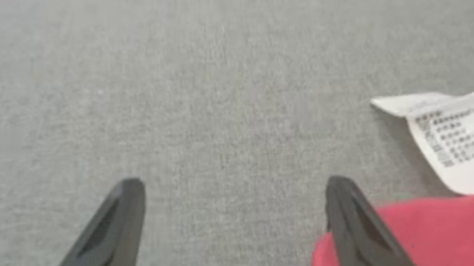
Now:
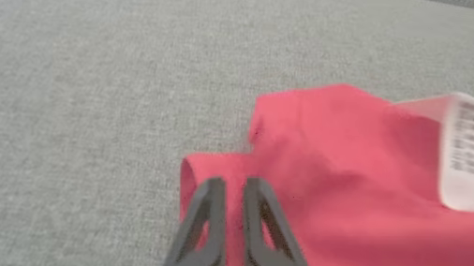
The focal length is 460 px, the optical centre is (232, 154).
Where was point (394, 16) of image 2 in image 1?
out of view
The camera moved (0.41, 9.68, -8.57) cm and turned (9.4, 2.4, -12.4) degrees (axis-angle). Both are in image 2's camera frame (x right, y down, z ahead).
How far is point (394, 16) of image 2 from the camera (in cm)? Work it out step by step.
In image 1: out of view, so can't triangulate
Depth: about 30.4 cm
